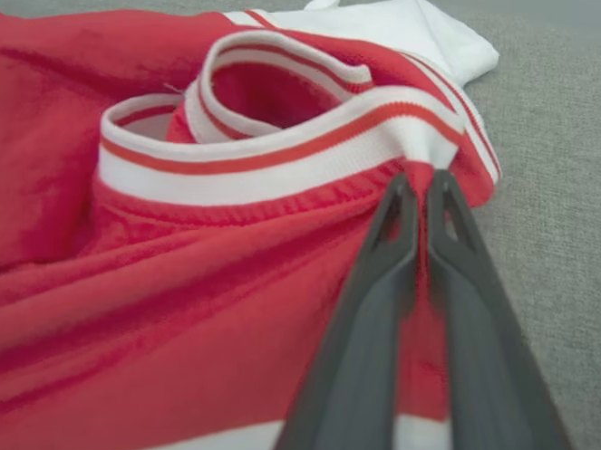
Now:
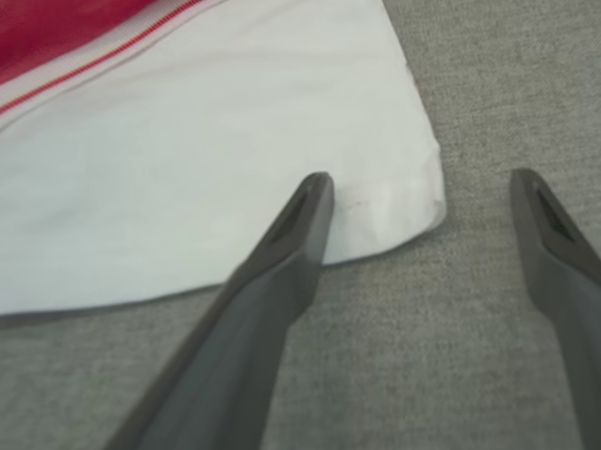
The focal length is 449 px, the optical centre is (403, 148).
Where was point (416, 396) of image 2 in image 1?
out of view
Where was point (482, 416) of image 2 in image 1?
out of view
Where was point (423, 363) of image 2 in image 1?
out of view
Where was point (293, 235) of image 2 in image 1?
on the gripper
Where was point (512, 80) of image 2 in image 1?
out of view
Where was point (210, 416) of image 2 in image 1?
on the gripper
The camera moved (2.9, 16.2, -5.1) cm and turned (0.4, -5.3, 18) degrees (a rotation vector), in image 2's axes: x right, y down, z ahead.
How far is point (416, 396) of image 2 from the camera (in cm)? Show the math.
Match in image 1: out of view, so can't triangulate
Estimated depth ≈ 8.6 cm
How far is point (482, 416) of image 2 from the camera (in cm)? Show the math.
Match in image 1: out of view, so can't triangulate
Estimated depth ≈ 8.3 cm
